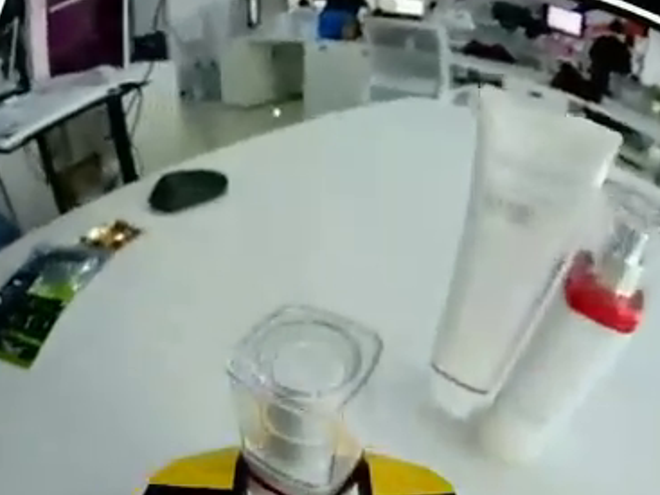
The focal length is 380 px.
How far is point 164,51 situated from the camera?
343.0 cm

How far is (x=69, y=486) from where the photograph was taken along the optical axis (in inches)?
6.15

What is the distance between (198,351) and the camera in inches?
10.15

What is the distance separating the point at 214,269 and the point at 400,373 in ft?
0.621

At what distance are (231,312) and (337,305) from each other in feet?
0.281

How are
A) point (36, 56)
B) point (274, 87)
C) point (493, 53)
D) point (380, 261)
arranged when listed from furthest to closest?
point (274, 87), point (493, 53), point (36, 56), point (380, 261)

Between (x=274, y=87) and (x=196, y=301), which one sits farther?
(x=274, y=87)

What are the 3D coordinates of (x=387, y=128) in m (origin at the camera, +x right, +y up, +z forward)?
(0.113, 0.231, 0.711)

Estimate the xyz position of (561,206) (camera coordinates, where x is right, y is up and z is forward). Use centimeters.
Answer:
(9.6, 1.9, 13.7)

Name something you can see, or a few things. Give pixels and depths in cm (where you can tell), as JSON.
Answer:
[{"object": "white tube", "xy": [513, 243], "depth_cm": 15.2}, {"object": "clear-capped bottle", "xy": [297, 423]}, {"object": "white bench", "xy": [153, 369], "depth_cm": 24.0}]

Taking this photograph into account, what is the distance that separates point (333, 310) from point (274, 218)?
0.153 metres

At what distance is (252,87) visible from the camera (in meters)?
3.272

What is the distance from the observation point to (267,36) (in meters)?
2.880

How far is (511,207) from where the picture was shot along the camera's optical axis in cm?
14.8

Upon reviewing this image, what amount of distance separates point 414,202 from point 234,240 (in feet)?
0.728

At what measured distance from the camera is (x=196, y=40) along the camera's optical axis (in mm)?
3504

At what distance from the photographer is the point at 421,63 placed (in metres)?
1.692

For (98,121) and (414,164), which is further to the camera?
(98,121)
